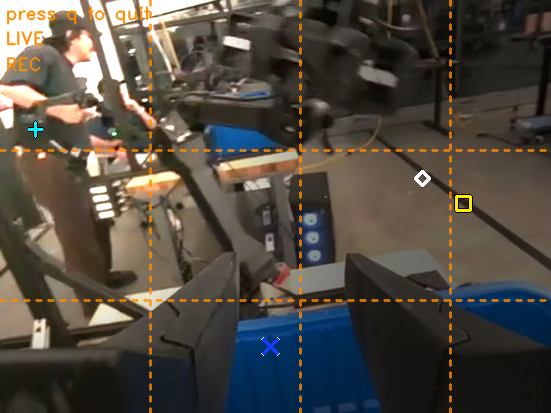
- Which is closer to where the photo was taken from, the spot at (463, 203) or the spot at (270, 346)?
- The spot at (270, 346)
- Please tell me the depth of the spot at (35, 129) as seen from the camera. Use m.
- 1.65 meters
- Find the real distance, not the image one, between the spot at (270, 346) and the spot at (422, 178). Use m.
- 3.28 meters
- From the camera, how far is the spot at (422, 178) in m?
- 3.40 meters
